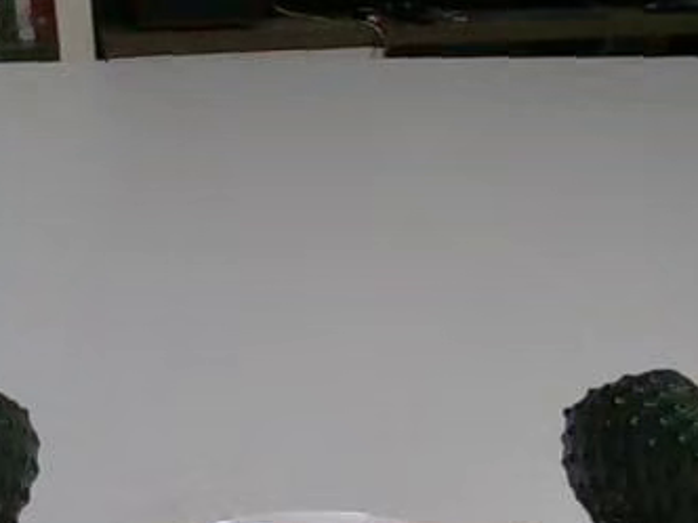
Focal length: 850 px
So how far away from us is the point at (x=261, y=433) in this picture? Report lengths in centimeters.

~19.2cm

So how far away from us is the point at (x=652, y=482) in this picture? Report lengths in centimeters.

~8.9cm

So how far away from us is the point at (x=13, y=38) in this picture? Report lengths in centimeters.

~134.3cm

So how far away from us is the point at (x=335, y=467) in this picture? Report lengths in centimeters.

~18.2cm

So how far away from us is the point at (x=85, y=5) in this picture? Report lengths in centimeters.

~131.1cm

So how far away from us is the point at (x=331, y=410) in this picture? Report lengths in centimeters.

~20.4cm

